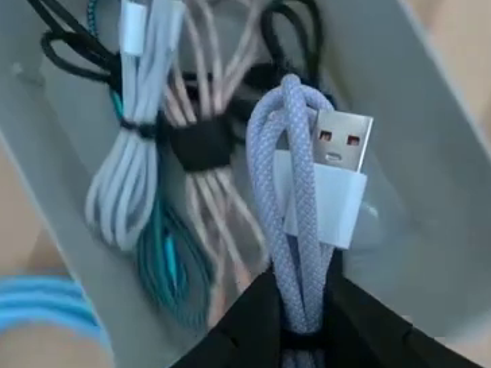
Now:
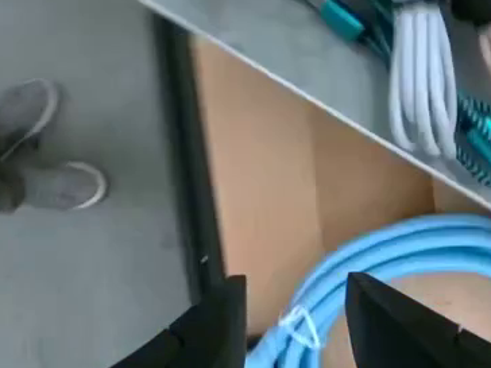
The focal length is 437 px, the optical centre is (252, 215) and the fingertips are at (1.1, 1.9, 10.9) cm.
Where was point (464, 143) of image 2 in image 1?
[149, 246]
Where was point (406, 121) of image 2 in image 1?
[96, 206]
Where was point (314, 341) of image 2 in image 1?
out of view
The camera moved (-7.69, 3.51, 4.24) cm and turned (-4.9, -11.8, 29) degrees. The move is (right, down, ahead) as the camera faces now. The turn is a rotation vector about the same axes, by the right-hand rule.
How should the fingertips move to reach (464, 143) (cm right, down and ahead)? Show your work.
In image 1: (149, 246)
Lens distortion: small
Without the rotation = (149, 246) rotated by (4.9, 11.8, -29) degrees = (255, 232)
Disparity in x = 255 − 464 = -209 px
Pixels from centre = 255 − 252 = 3 px
Depth = (focal length × move right − pixels from centre × move ahead) ÷ disparity = (437 × (-7.69) − 3 × 4.24) ÷ (-209) = (-3360.53 − 12.72) ÷ (-209) = -3373.25 ÷ (-209) = 16.1 cm
Right of the camera = (x − centre x) × depth ÷ focal length = (464 − 252) × 16.1 ÷ 437 = 7.8 cm
Down from the camera = (y − centre y) × depth ÷ focal length = (143 − 215) × 16.1 ÷ 437 = -2.7 cm
From the fingertips = (right, down, depth) − fingertips = (7.8, -2.7, 16.1) − (1.1, 1.9, 10.9) = (6.7, -4.6, 5.2) cm
Is that point where the fingertips would close? no
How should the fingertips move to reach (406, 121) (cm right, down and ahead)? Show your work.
In image 1: (96, 206)
Lens distortion: small
Without the rotation = (96, 206) rotated by (4.9, 11.8, -29) degrees = (194, 223)
Disparity in x = 194 − 406 = -212 px
Pixels from centre = 194 − 252 = -58 px
Depth = (focal length × move right − pixels from centre × move ahead) ÷ disparity = (437 × (-7.69) − (-58) × 4.24) ÷ (-212) = (-3360.53 − (-245.92)) ÷ (-212) = -3114.61 ÷ (-212) = 14.7 cm
Right of the camera = (x − centre x) × depth ÷ focal length = (406 − 252) × 14.7 ÷ 437 = 5.2 cm
Down from the camera = (y − centre y) × depth ÷ focal length = (121 − 215) × 14.7 ÷ 437 = -3.2 cm
From the fingertips = (right, down, depth) − fingertips = (5.2, -3.2, 14.7) − (1.1, 1.9, 10.9) = (4.1, -5.1, 3.8) cm
Is that point where the fingertips would close? no
